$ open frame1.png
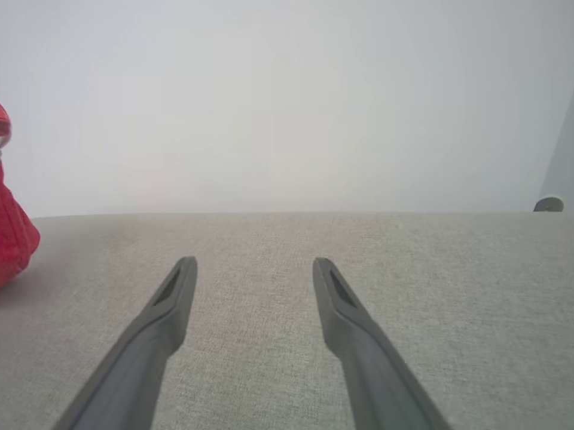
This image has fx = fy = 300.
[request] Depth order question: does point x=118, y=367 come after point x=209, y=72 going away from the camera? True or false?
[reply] false
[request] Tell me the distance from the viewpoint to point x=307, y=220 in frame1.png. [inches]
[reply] 13.5 inches
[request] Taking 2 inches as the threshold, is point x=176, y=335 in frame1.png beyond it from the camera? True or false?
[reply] true
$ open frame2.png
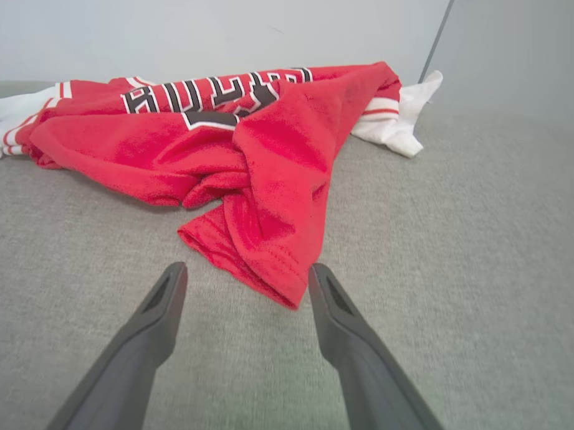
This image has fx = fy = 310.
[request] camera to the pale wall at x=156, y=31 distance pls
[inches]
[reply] 18.8 inches
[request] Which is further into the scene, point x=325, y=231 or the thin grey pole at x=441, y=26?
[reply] the thin grey pole at x=441, y=26
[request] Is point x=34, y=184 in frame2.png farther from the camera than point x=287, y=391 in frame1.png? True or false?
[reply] true
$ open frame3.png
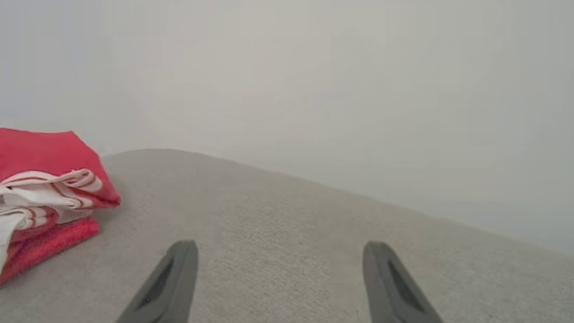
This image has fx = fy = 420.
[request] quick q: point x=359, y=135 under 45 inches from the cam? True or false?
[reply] true
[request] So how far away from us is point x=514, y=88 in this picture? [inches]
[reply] 16.8 inches
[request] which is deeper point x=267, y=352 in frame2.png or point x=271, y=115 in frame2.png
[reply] point x=271, y=115 in frame2.png
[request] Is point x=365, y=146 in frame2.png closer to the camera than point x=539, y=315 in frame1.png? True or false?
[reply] false
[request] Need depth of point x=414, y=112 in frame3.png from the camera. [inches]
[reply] 19.5 inches
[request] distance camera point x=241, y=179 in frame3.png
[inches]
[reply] 16.7 inches
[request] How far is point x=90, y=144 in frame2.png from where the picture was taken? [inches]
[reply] 7.5 inches
